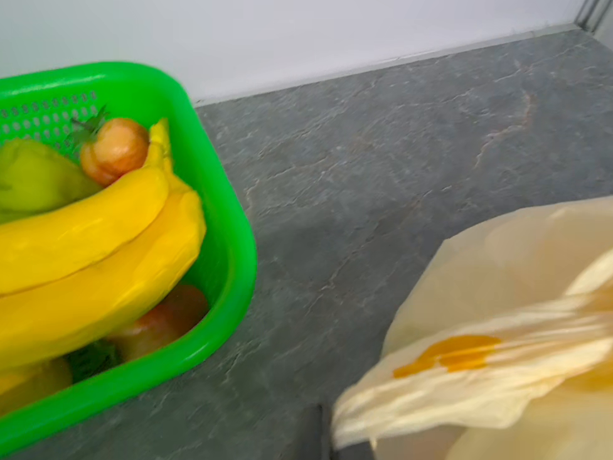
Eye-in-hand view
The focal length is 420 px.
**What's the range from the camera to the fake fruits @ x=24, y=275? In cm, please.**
Depth: 23.9 cm.

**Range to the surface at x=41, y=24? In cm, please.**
Roughly 38.6 cm from the viewpoint.

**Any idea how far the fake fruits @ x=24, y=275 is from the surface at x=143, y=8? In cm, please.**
Close to 28.7 cm.

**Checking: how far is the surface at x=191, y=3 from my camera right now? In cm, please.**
Around 42.5 cm.

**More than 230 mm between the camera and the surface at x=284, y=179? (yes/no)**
Yes

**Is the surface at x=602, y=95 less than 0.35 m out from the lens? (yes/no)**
No

